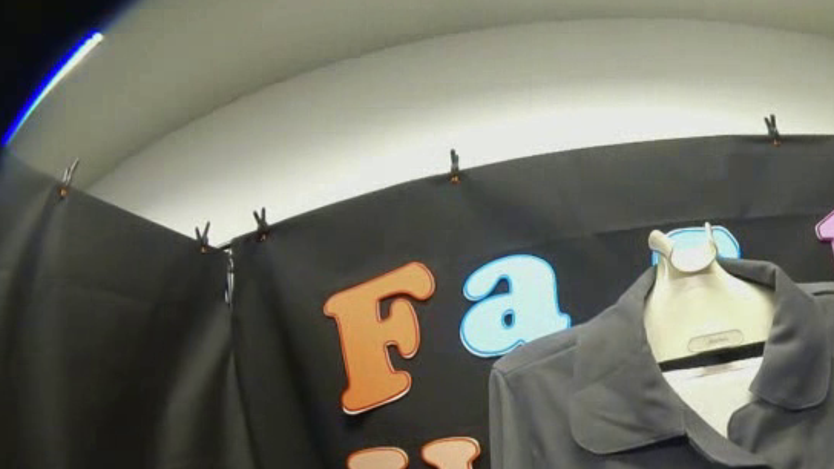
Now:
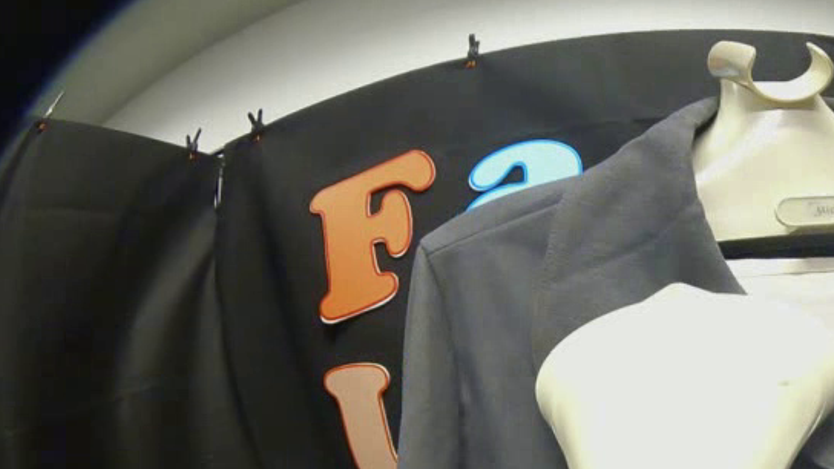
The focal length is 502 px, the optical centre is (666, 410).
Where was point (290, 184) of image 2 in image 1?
[302, 286]
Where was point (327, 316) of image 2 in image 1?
[348, 407]
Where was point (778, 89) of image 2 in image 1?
[688, 264]
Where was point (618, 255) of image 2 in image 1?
[609, 373]
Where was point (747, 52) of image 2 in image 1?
[668, 245]
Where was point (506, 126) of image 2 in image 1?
[491, 241]
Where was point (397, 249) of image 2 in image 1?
[407, 350]
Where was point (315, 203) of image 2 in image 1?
[328, 305]
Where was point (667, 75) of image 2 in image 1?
[619, 191]
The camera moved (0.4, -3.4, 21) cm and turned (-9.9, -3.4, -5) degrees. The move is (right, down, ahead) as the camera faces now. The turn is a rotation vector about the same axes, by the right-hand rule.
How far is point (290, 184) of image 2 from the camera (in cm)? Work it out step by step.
Same point in image 1: (302, 286)
Lens distortion: too large to triangulate
Depth ≈ 78.9 cm
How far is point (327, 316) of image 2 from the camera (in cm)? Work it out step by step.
Same point in image 1: (348, 407)
Lens distortion: too large to triangulate
Depth ≈ 85.4 cm
